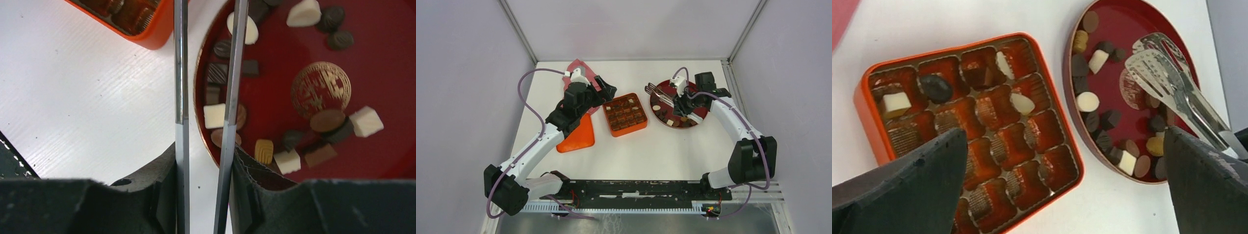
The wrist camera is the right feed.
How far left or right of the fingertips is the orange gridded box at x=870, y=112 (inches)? left 6.3
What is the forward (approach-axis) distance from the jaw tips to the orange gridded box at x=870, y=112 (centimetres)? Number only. 8.7
